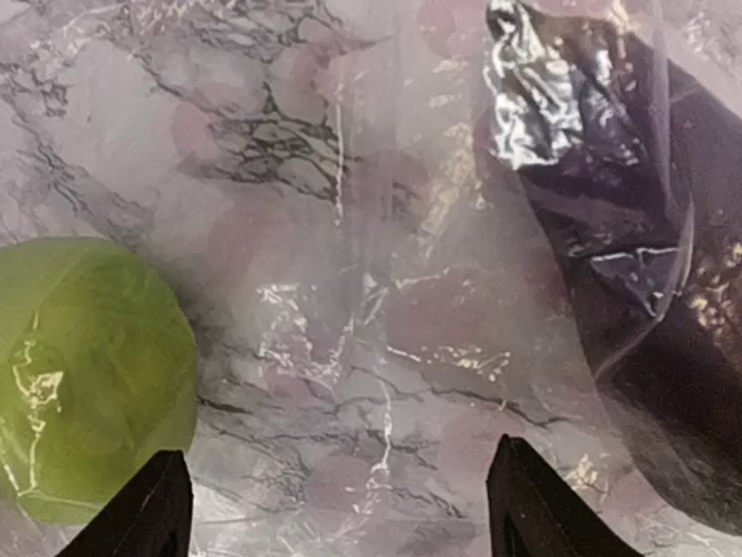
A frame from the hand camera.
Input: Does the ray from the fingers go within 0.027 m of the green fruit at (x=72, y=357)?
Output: nope
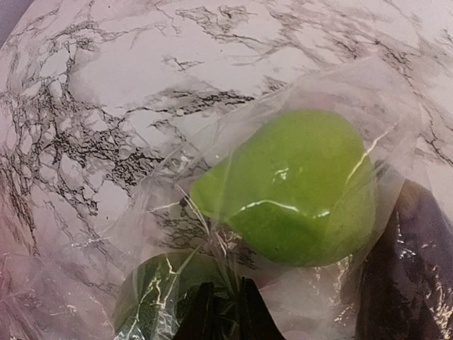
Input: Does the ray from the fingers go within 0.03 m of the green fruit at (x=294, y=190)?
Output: nope
